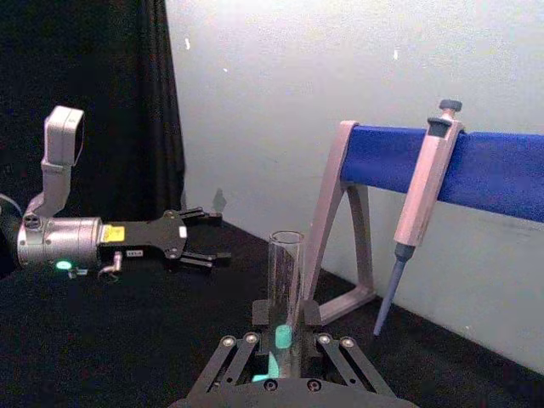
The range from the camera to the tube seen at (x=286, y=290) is 14.0 centimetres.
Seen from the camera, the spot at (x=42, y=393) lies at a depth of 33.5 centimetres.
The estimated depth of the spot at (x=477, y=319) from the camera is 43.2 centimetres.
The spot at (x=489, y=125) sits 38.8 centimetres from the camera.
